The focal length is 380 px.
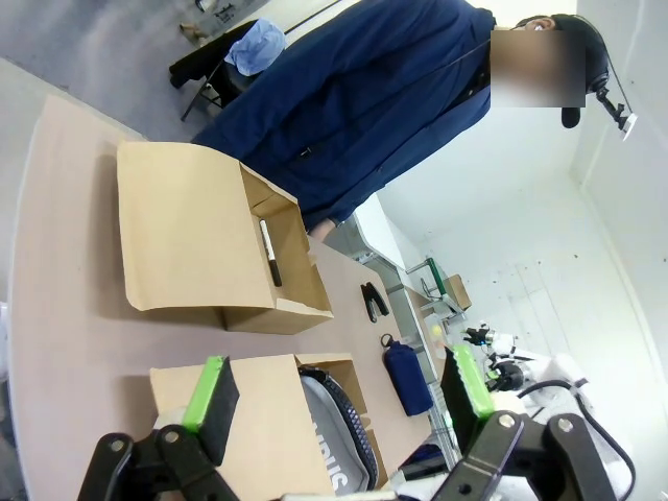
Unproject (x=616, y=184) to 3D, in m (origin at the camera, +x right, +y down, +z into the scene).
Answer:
(2.330, -0.593, 2.471)

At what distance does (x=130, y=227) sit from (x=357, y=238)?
1259 millimetres

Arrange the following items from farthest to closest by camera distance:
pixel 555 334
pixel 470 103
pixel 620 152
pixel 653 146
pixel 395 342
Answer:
pixel 555 334 > pixel 620 152 > pixel 653 146 > pixel 395 342 > pixel 470 103

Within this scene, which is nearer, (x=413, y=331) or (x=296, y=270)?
(x=296, y=270)

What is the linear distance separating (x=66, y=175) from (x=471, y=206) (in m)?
3.62

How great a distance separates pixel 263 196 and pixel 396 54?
0.37 meters

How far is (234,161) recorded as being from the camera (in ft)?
1.76

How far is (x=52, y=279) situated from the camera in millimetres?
296

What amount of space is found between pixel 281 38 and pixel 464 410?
7.792 ft

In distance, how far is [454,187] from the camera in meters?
3.29

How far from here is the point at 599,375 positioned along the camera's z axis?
8.610 ft

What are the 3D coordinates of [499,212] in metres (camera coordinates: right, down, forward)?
(1.651, -0.436, 3.520)

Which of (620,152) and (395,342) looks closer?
(395,342)

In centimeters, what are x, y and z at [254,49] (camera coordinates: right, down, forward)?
(-47.1, -121.9, 197.5)

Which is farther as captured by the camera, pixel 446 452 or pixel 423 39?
pixel 446 452

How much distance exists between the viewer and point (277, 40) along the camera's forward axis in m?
1.97

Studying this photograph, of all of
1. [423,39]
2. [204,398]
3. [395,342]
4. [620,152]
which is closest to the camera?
[204,398]

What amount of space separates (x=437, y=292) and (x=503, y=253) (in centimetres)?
143.1

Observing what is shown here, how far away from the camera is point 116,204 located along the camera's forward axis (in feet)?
1.35

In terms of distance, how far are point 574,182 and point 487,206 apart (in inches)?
37.53

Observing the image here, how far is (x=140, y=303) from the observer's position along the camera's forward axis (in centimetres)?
33.9

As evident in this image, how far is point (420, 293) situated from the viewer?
7.624 feet

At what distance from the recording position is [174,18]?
90.21 inches
